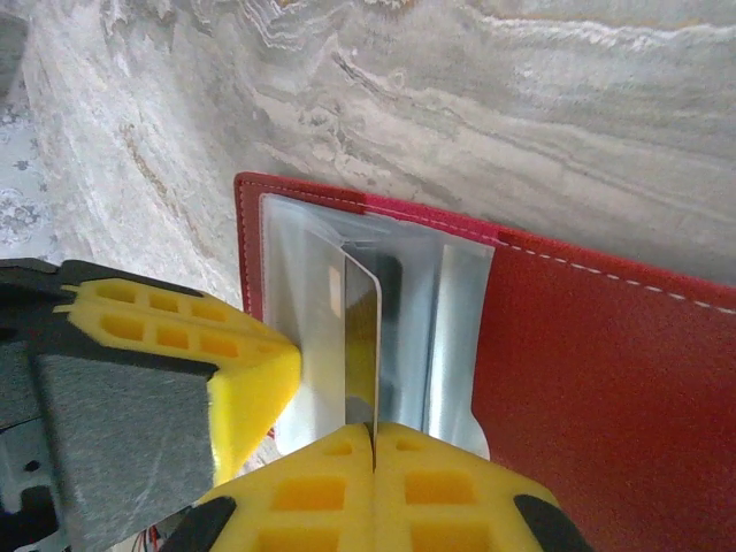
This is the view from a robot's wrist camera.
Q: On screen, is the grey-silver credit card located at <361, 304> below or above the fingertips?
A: above
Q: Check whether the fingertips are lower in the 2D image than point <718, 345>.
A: yes
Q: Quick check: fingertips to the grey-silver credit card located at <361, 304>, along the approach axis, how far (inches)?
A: 0.9
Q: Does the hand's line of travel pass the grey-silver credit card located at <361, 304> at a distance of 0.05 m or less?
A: yes
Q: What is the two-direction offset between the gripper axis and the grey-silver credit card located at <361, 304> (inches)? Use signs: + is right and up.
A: -0.1, 0.8
